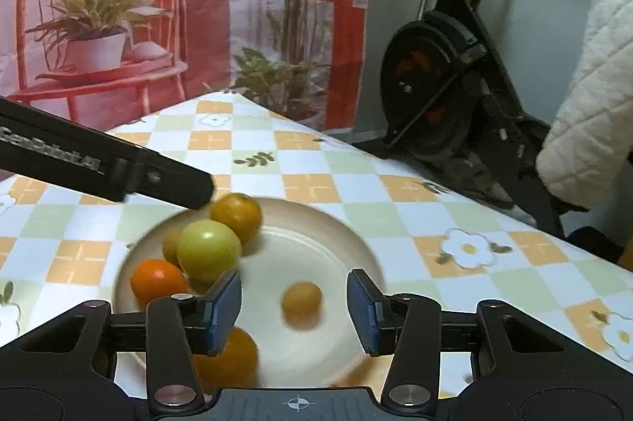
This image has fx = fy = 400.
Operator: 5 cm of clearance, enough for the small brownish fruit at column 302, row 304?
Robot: yes
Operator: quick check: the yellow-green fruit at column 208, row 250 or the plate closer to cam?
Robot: the yellow-green fruit
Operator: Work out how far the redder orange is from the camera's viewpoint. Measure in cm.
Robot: about 25.8 cm
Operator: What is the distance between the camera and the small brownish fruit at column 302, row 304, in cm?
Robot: about 26.1 cm
